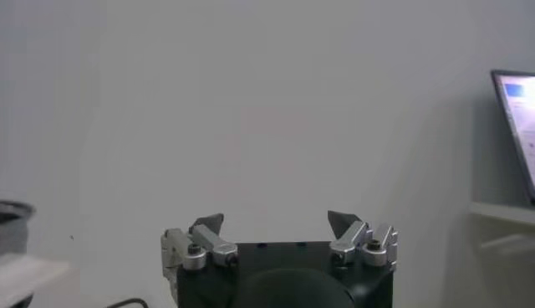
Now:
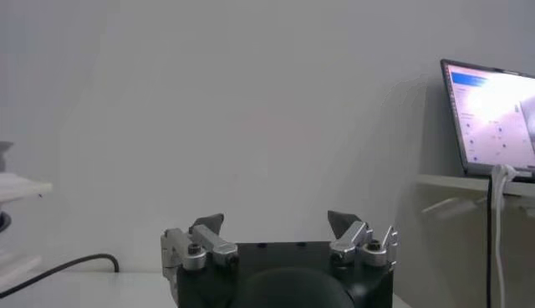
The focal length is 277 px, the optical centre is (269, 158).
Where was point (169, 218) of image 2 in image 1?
hidden
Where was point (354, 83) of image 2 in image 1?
[392, 104]
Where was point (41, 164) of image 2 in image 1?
[74, 207]
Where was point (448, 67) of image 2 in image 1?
[500, 78]
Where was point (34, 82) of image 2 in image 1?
[68, 127]
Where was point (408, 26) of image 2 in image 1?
[449, 37]
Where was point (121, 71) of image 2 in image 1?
[148, 110]
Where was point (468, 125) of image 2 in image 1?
[531, 145]
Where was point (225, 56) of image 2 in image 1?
[251, 87]
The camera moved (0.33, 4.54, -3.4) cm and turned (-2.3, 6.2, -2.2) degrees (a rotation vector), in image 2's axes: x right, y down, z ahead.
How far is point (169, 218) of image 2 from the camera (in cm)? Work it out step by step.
Same point in image 1: hidden, so can't triangulate
Depth by eye ≈ 53.1 cm
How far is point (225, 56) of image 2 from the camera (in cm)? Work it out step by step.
Same point in image 1: (251, 87)
Lens distortion: small
Without the rotation = (251, 87) rotated by (2.3, -6.2, 2.2) degrees = (223, 73)
Parallax in y = 73 - 56 = 17 px
Pixels from centre = 73 - 158 = -85 px
Depth = (focal length * move down - pixels from centre * move ahead) / parallax = (277 * 4.54 - (-85) * (-3.4)) / 17 = (1257.58 - 289) / 17 = 968.58 / 17 = 57.0 cm
